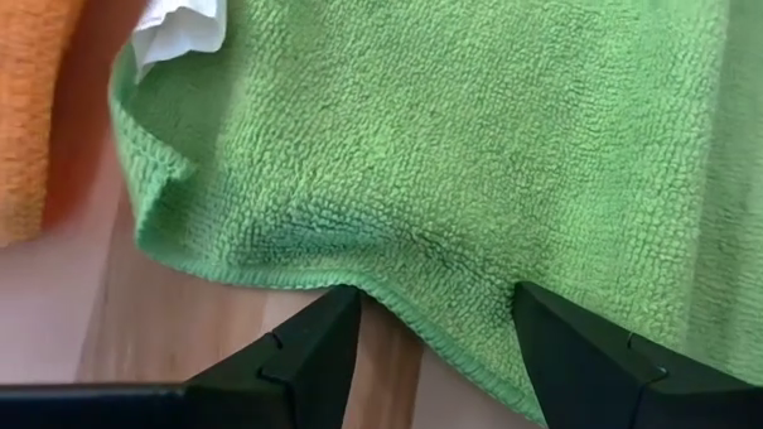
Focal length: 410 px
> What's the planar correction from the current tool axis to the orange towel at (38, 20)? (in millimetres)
left by 94 mm and up by 69 mm
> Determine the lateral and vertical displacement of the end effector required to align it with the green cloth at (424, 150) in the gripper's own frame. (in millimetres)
left by 6 mm and up by 39 mm
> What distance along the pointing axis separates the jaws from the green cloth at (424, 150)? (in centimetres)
0.8 cm
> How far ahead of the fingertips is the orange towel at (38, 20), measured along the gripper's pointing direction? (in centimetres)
0.6 cm
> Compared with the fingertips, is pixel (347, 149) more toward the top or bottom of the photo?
top
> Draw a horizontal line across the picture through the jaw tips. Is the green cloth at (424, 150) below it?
no
